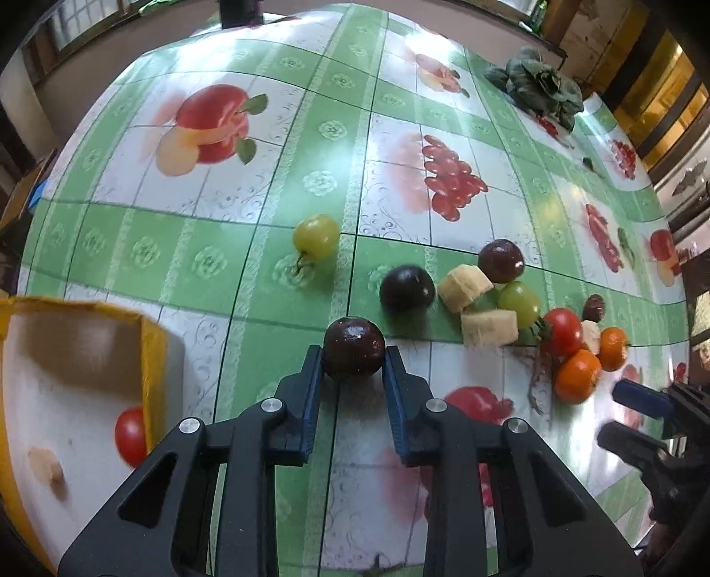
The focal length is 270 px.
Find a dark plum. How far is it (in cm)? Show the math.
Location: (353, 348)
Edges: (322, 349), (385, 344)
Apparent size = √((385 - 322)² + (349 - 344)²) = 63 px
Real size ≈ 2.7 cm
Depth = focal length × real size / apparent size = 270 × 2.7 / 63 = 11.6 cm
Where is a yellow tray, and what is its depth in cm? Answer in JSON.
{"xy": [153, 355], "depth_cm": 8.9}
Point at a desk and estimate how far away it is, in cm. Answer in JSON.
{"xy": [284, 248], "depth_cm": 15.3}
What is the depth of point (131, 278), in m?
0.131
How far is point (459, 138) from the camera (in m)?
0.215
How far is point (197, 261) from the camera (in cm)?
14.3
